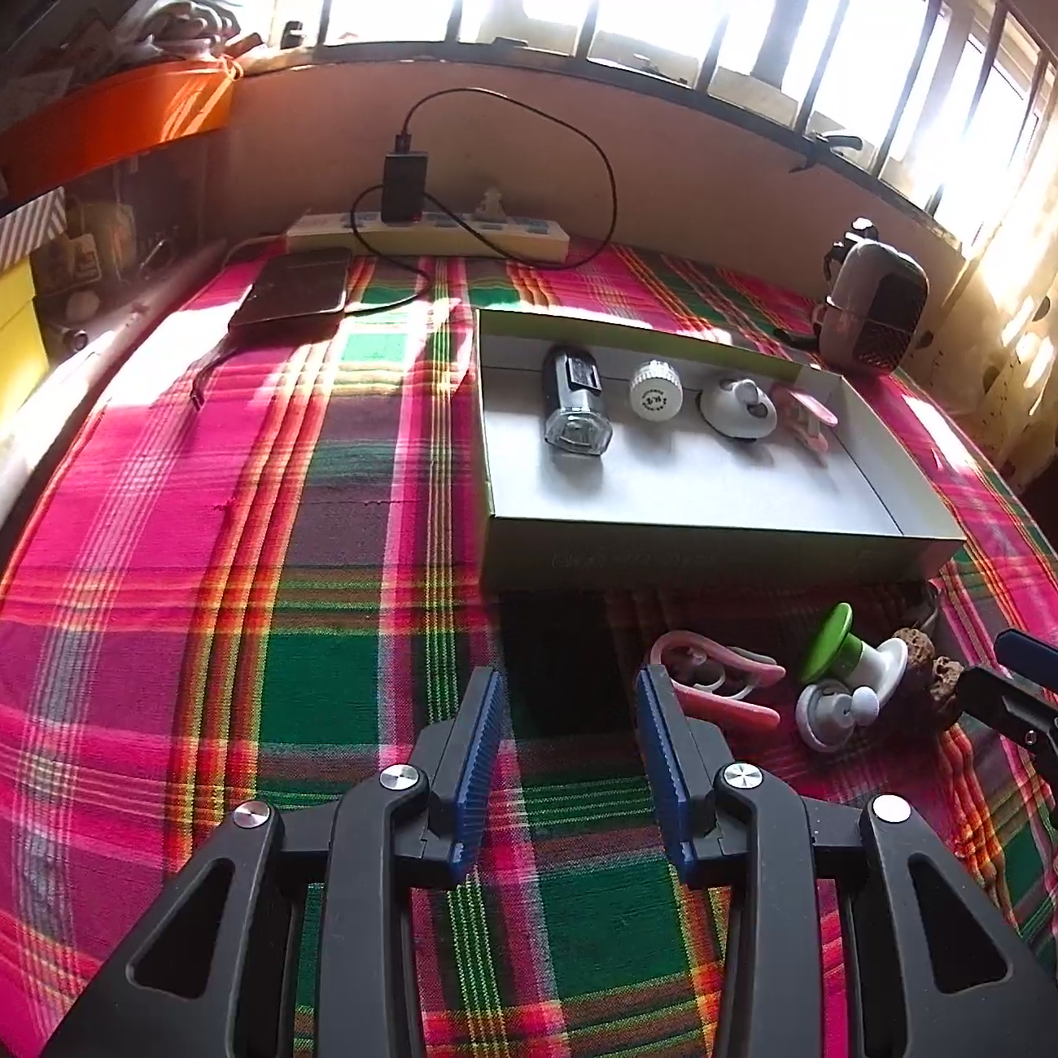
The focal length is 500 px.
Which vertical edge of the picture, left or right, is nearest to the pink clip?
[a] left [b] right

b

If you counted objects on each side of the photo's vertical midline, which side's count, left or right, would include the pink clip?
[a] left [b] right

b

